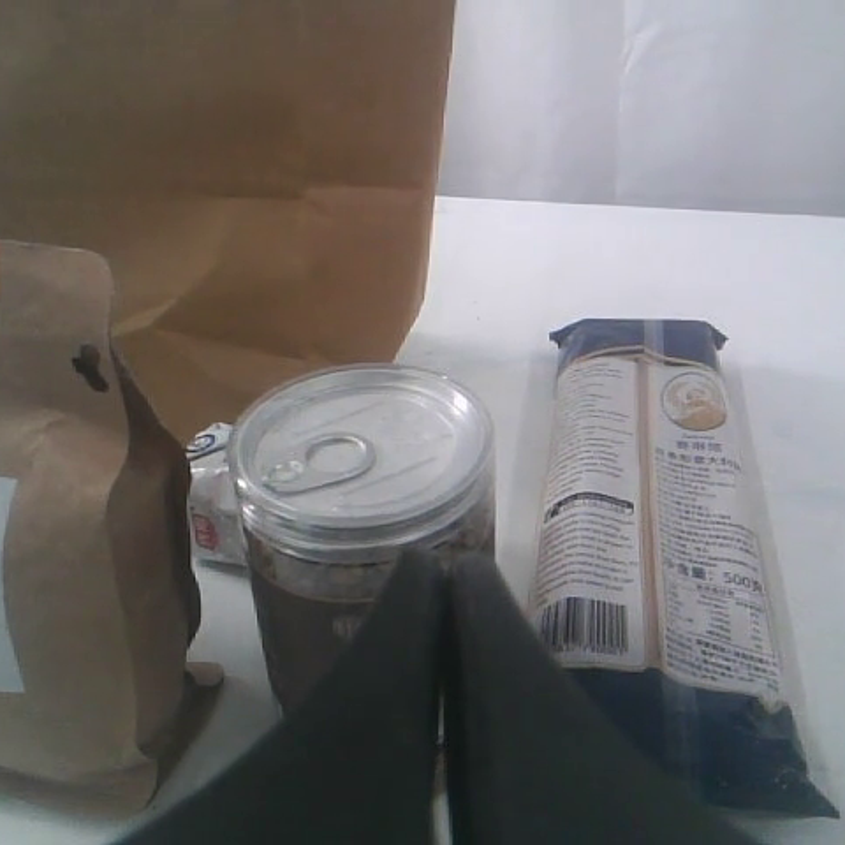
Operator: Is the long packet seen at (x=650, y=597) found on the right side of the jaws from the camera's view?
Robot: Yes.
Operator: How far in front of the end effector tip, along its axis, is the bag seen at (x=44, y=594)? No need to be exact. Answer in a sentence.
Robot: The remaining forward travel before the fingers are even with the bag seen at (x=44, y=594) is 113 millimetres.
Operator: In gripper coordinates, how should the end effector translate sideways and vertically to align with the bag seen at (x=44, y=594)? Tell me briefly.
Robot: It's 113 millimetres left and 71 millimetres down.
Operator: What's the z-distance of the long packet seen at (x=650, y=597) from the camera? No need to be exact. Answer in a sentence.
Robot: The estimated depth of the long packet seen at (x=650, y=597) from the camera is 322 millimetres.
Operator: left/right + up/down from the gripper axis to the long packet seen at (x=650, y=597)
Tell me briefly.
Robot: Go 78 millimetres right and 114 millimetres down.
